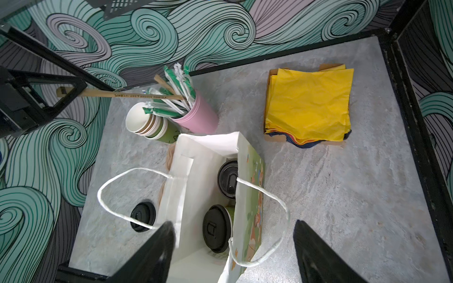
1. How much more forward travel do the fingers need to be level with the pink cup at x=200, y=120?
roughly 39.5 centimetres
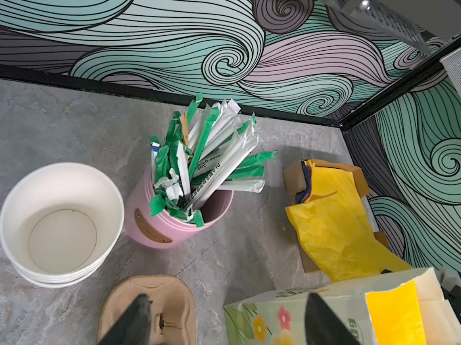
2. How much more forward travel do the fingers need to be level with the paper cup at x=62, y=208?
roughly 17.5 centimetres
